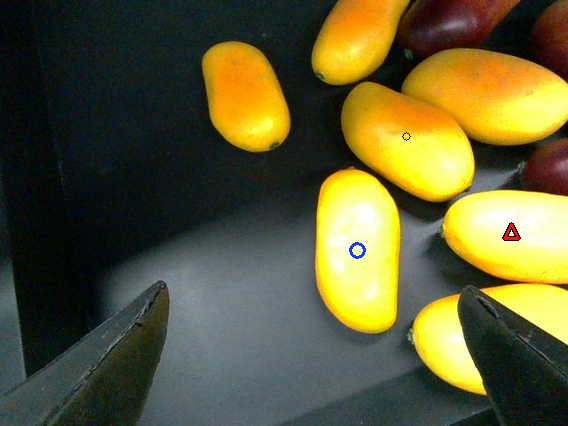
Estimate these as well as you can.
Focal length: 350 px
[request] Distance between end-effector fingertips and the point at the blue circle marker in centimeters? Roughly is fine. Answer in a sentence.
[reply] The distance separating the point at the blue circle marker from the fingertips is 14 centimeters.
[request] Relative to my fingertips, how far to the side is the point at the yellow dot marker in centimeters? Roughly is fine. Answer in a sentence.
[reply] Relative to the jaws, the side-to-side position of the point at the yellow dot marker is 8 centimeters to the right.
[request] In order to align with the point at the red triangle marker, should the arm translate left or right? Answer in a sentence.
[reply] To bring the tool in line with the point at the red triangle marker, nudge it right.
